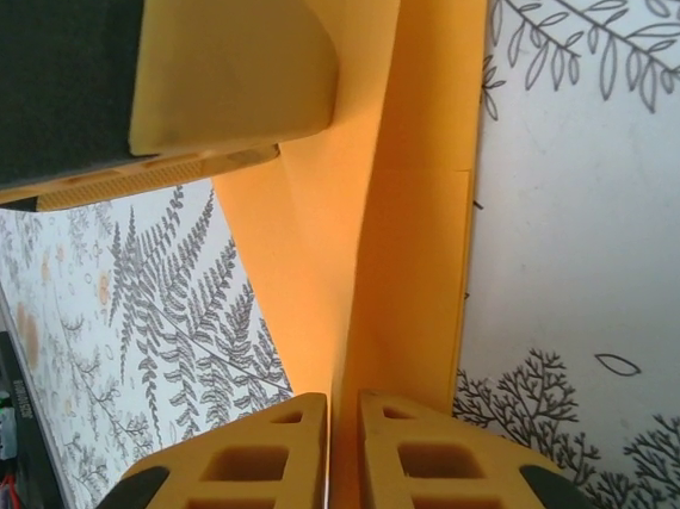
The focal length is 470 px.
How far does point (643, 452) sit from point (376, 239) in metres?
0.05

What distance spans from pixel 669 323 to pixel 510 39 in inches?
1.97

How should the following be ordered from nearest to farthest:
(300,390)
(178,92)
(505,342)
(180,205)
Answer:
(178,92) < (505,342) < (300,390) < (180,205)

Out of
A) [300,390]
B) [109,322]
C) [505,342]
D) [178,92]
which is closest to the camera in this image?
[178,92]

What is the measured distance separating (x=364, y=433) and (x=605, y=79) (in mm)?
65

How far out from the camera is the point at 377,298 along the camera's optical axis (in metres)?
0.09

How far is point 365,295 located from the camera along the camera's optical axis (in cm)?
9.3

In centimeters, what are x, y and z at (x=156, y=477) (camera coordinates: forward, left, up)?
(6.2, 2.4, -2.9)

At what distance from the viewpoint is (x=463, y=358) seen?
85 millimetres

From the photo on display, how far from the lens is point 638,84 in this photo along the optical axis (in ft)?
0.21

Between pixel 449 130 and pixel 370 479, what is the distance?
2.25 inches

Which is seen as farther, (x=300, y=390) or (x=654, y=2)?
(x=300, y=390)

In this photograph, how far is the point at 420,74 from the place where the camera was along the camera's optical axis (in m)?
0.08

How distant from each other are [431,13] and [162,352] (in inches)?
5.87

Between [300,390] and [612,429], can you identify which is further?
[300,390]

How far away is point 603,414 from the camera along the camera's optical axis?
6.9cm

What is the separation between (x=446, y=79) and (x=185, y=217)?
110 millimetres

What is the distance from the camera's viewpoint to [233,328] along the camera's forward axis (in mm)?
141

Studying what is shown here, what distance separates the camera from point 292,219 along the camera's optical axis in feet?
0.39

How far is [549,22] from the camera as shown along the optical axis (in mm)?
73

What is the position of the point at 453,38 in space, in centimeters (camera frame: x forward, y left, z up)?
(8.0, -2.0, 3.8)

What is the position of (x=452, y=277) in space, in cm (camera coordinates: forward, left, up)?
(8.4, -2.0, -0.4)

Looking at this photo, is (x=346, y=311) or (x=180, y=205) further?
(x=180, y=205)
